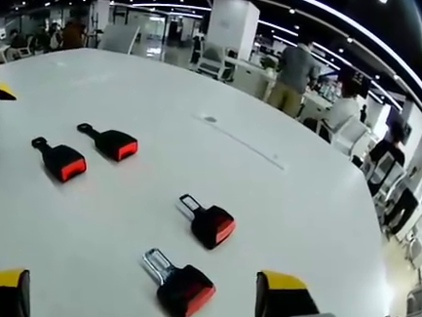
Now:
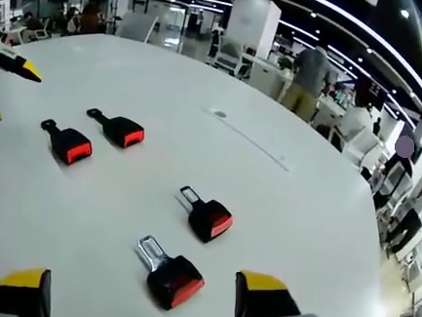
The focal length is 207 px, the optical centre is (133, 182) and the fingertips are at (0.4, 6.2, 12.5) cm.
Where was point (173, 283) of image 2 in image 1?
[186, 293]
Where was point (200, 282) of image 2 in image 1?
[211, 289]
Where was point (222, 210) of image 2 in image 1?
[224, 214]
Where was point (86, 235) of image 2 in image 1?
[87, 252]
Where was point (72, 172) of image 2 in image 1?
[67, 189]
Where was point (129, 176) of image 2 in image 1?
[126, 189]
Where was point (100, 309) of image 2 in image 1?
out of view
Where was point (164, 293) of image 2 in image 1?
[175, 304]
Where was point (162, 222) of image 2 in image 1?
[164, 233]
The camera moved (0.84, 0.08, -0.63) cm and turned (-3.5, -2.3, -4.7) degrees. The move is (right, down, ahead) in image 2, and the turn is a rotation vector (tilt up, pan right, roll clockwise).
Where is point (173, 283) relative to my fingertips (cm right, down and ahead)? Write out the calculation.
Match in image 1: (186, 293)
Lens distortion: too large to triangulate
Estimated depth: about 18.6 cm
Right of the camera: about 4.0 cm
Down from the camera: about 10.0 cm
Offset = (right, down, depth) - fingertips = (4.0, 10.0, 18.6) - (0.4, 6.2, 12.5) = (3.6, 3.8, 6.1) cm
If I closed now, would that point be between the fingertips? no
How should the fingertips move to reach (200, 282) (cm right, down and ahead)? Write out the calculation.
Match in image 1: (211, 289)
Lens distortion: too large to triangulate
Estimated depth: about 19.1 cm
Right of the camera: about 7.0 cm
Down from the camera: about 10.4 cm
Offset = (right, down, depth) - fingertips = (7.0, 10.4, 19.1) - (0.4, 6.2, 12.5) = (6.6, 4.2, 6.6) cm
If I closed now, would that point be between the fingertips? no
